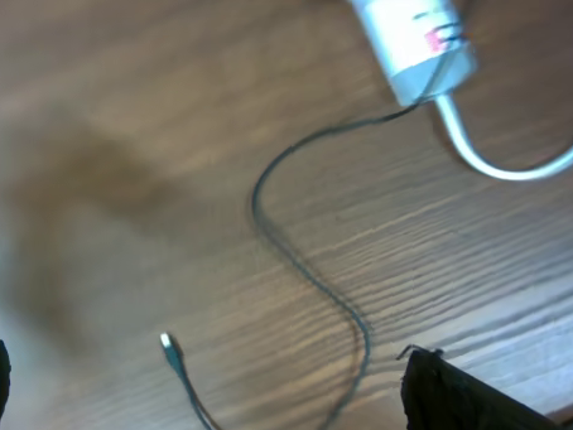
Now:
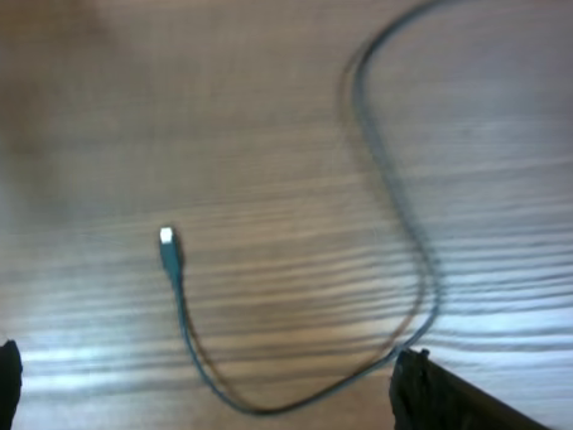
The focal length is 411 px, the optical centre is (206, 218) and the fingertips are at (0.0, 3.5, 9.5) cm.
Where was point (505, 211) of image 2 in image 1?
[385, 259]
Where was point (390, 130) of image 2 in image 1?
[289, 231]
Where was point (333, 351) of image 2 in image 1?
[311, 397]
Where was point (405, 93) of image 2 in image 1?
[288, 208]
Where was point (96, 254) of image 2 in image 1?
[120, 364]
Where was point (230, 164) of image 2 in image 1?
[194, 281]
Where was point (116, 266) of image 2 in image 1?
[136, 371]
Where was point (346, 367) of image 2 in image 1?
[325, 408]
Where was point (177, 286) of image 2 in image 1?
[182, 376]
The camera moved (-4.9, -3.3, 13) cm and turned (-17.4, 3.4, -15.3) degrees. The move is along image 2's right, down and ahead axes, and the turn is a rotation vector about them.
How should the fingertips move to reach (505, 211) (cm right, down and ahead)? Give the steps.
In image 1: (385, 259)
Lens distortion: small
Without the rotation = (385, 259) rotated by (17.4, -3.4, 15.3) degrees = (356, 177)
Shift in x = 356 - 505 = -149 px
Pixels from centre = 356 - 206 = 150 px
Depth = (focal length × move right - pixels from centre × move ahead) / shift = (411 × (-4.9) - 150 × 13) / (-149) = (-2013.9 - 1950) / (-149) = -3963.9 / (-149) = 26.6 cm
Right of the camera ≈ 19.6 cm
Down from the camera ≈ -0.5 cm
From the fingertips = (right, down, depth) - fingertips = (19.6, -0.5, 26.6) - (0.0, 3.5, 9.5) = (19.6, -4.0, 17.1) cm
Between the fingers? no
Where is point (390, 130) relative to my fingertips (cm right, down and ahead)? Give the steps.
In image 1: (289, 231)
Lens distortion: small
Without the rotation = (289, 231) rotated by (17.4, -3.4, 15.3) degrees = (276, 124)
Shift in x = 276 - 390 = -114 px
Pixels from centre = 276 - 206 = 70 px
Depth = (focal length × move right - pixels from centre × move ahead) / shift = (411 × (-4.9) - 70 × 13) / (-114) = (-2013.9 - 910) / (-114) = -2923.9 / (-114) = 25.6 cm
Right of the camera = (x - centre x) × depth / focal length = (390 - 206) × 25.6 / 411 = 11.5 cm
Down from the camera = (y - centre y) × depth / focal length = (130 - 218) × 25.6 / 411 = -5.5 cm
From the fingertips = (right, down, depth) - fingertips = (11.5, -5.5, 25.6) - (0.0, 3.5, 9.5) = (11.5, -9.0, 16.1) cm
Between the fingers? no
